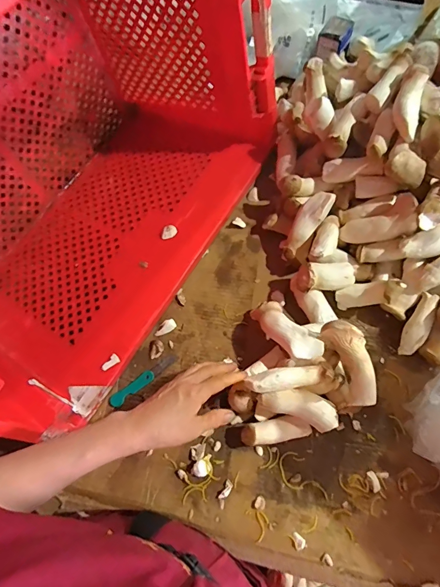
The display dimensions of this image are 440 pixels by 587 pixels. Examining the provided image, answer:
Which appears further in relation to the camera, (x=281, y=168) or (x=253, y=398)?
(x=281, y=168)

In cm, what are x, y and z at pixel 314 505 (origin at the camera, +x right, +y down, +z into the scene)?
(11.8, 26.4, 46.6)

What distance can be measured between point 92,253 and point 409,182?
1.631 feet

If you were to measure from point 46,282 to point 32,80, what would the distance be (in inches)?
12.41

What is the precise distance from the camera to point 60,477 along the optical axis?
36.7 centimetres

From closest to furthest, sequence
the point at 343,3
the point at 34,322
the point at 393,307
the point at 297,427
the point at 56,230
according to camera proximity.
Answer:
1. the point at 297,427
2. the point at 393,307
3. the point at 34,322
4. the point at 56,230
5. the point at 343,3

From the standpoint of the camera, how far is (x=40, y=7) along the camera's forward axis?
532 mm

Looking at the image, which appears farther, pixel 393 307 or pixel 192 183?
pixel 192 183

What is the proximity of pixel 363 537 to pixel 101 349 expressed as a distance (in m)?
0.419

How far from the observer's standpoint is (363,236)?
0.550 metres

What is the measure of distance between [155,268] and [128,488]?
321 millimetres

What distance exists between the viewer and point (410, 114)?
506 millimetres

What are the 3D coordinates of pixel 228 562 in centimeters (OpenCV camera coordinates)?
(0.9, 28.4, 39.5)

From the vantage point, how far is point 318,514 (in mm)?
460

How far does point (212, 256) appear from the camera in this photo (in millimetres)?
629

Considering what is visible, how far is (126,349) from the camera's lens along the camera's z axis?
0.547 m

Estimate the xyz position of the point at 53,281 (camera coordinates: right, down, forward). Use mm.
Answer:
(-275, -20, 617)

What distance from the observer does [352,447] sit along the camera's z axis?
49.3 cm

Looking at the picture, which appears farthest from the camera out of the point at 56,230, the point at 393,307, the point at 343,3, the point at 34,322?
the point at 343,3

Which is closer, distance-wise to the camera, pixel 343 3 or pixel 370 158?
pixel 370 158

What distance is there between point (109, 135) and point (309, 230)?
45.6cm

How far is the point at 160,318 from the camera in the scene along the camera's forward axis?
579 mm

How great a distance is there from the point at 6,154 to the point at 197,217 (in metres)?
0.319
